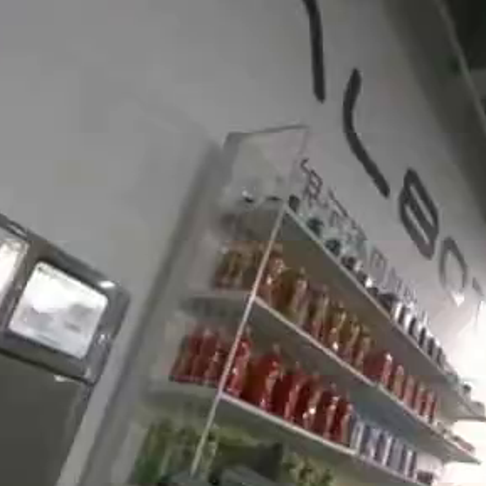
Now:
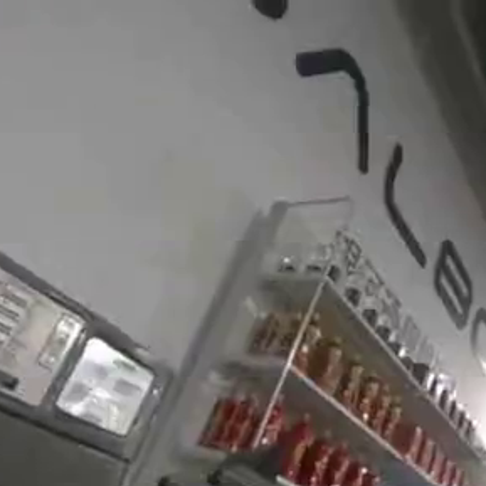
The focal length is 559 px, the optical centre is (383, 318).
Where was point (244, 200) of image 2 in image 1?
[196, 132]
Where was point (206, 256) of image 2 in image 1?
[160, 191]
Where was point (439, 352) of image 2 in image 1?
[407, 282]
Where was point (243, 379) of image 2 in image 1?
[208, 313]
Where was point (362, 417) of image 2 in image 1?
[332, 347]
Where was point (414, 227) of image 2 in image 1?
[376, 157]
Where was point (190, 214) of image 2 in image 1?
[140, 147]
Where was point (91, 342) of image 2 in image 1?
[39, 265]
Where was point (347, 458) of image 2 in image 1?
[319, 387]
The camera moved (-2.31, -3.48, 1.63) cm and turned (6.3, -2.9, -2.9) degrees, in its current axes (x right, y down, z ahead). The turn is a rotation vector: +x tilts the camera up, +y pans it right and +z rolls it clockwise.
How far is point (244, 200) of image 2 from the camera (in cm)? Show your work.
In image 1: (196, 132)
Lens distortion: small
With the camera's turn undone = (196, 132) rotated by (-6.3, 2.9, 2.9) degrees = (240, 192)
Shift in y = 192 − 200 = -8 px, too small to triangulate
Depth by eye ≈ 194.6 cm
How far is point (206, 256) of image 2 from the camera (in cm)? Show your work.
In image 1: (160, 191)
Lens distortion: small
With the camera's turn undone = (160, 191) rotated by (-6.3, 2.9, 2.9) degrees = (201, 246)
Shift in y = 246 − 256 = -10 px
Pixels from centre = 246 − 318 = -72 px
Depth = (focal length × move down − pixels from centre × move ahead) ÷ shift = (559 × (-3.48) − (-72) × 1.63) ÷ (-10) = (-1945.32 − (-117.36)) ÷ (-10) = -1827.96 ÷ (-10) = 182.8 cm
